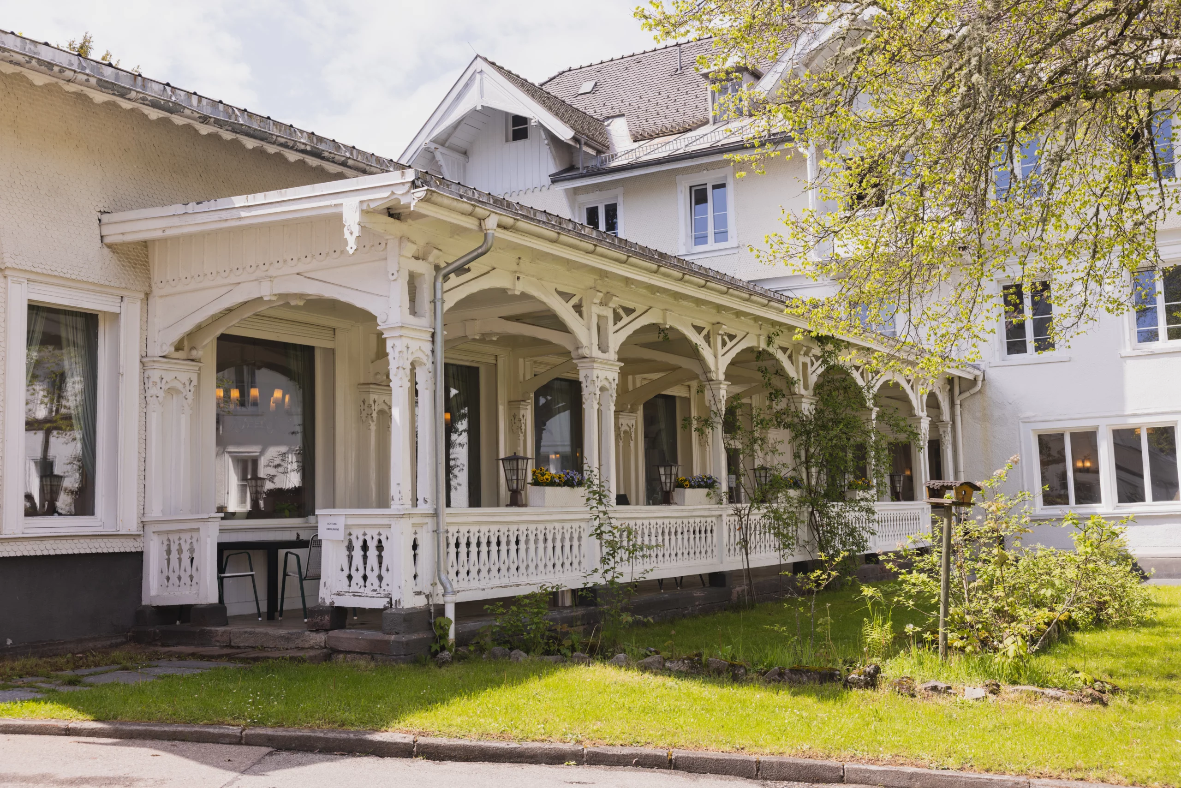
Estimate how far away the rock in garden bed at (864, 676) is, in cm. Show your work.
Edge pixels: (844, 676), (879, 676)
Real size: about 22.7 cm
Apparent size = 879 - 844 = 35 px
Focal length: about 1110 px
Depth = focal length * real size / apparent size = 1110 * 22.7 / 35 = 719.9 cm
